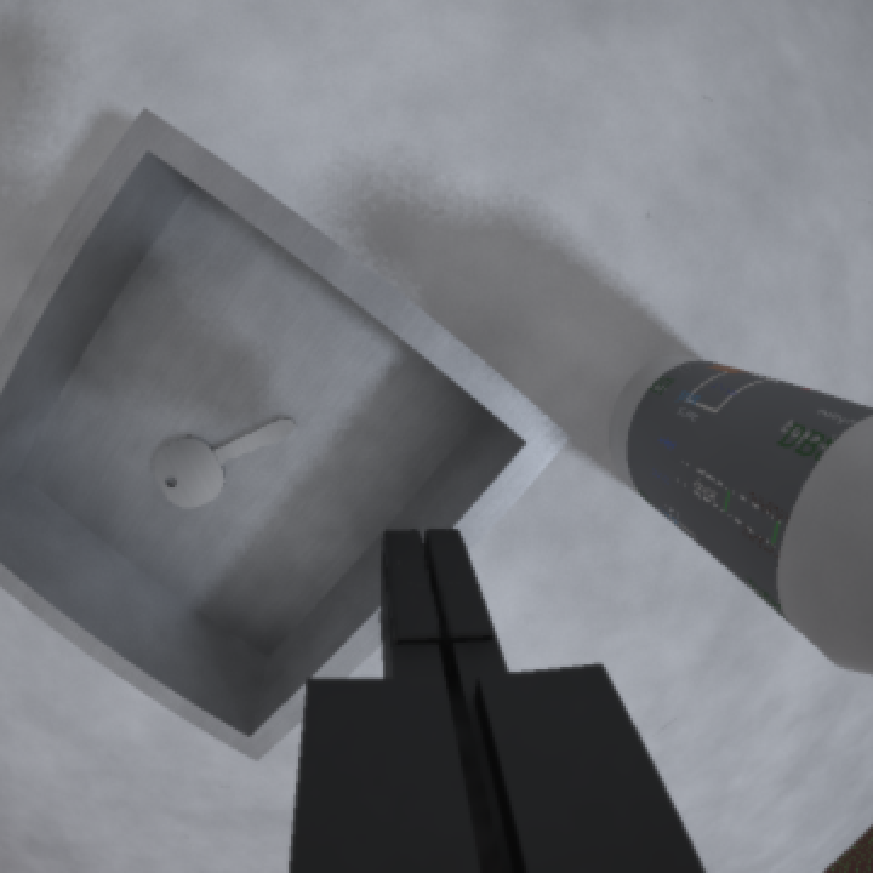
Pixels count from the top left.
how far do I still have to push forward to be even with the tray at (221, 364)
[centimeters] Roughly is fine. 7 cm
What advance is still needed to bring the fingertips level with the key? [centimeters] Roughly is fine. 7 cm
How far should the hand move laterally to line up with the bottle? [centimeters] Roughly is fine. Right by 7 cm
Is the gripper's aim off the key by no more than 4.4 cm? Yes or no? No
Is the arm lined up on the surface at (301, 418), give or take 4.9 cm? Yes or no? Yes
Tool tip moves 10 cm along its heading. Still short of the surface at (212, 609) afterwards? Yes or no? No
